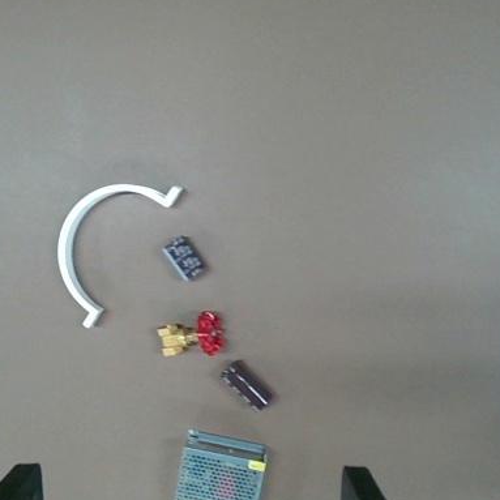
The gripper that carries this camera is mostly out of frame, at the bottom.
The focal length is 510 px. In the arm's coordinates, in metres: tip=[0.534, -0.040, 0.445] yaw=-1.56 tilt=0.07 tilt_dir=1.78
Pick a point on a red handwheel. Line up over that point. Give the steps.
Red handwheel: at (209, 324)
Going straight down, the gripper lands at: (239, 316)
Offset right in the image ≈ -0.033 m
Offset up in the image ≈ -0.004 m
Image right, in the arm's axes = (cos(yaw), sin(yaw)) = (cos(-1.56), sin(-1.56)) = (0.011, -1.000)
Image up, in the arm's axes = (-sin(yaw), cos(yaw)) = (1.000, 0.011)
Move = offset right * image right + offset up * image up = -0.033 * (0.011, -1.000) + (-0.004) * (1.000, 0.011) = (-0.004, 0.033) m
New position = tip + move = (0.534, -0.040) + (-0.004, 0.033) = (0.530, -0.007) m
Distance to move = sqrt((-0.004)^2 + 0.033^2) = 0.033 m
Lined up before the move (within 0.02 m)? 0.033 >= 0.02, so no
